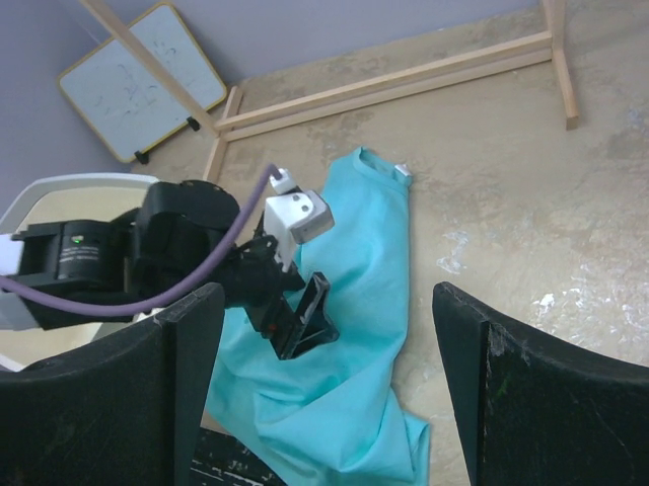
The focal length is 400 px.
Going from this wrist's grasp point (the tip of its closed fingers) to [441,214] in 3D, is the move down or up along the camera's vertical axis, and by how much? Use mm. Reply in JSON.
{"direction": "up", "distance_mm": 61}

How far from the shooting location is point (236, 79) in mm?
915

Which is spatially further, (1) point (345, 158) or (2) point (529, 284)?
(1) point (345, 158)

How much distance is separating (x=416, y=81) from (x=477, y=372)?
0.607m

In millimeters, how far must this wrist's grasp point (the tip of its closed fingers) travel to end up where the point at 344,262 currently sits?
332

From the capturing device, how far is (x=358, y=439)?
1.281 ft

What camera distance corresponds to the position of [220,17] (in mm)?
781

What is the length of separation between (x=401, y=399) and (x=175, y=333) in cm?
38.2

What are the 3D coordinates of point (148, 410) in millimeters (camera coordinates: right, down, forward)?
(-40, 36, 87)

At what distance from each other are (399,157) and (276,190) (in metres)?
0.281

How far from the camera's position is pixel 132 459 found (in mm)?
81

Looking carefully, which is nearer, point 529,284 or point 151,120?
point 529,284

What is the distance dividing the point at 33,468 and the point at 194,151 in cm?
85.9

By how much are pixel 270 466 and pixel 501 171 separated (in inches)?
18.11

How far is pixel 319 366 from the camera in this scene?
0.457 metres

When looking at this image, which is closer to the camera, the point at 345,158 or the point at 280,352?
the point at 280,352

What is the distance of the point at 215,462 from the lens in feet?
1.624

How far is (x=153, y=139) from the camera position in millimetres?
890

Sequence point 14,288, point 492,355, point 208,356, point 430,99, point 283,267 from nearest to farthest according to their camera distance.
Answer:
point 492,355 < point 208,356 < point 14,288 < point 283,267 < point 430,99

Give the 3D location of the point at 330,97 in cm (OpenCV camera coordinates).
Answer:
(-0.2, -25.7, 67.6)

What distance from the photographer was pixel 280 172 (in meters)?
0.375

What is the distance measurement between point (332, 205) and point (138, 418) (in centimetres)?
48.0

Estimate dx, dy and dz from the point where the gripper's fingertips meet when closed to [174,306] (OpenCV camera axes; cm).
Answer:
(-4.5, 0.1, -3.2)

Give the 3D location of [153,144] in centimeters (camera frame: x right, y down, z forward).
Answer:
(-40.3, -23.6, 89.6)

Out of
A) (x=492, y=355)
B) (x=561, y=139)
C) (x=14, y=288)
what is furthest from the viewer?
(x=561, y=139)

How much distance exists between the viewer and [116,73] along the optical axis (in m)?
0.824

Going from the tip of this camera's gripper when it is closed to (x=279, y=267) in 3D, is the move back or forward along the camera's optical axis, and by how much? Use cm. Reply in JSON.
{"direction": "forward", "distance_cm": 22.8}
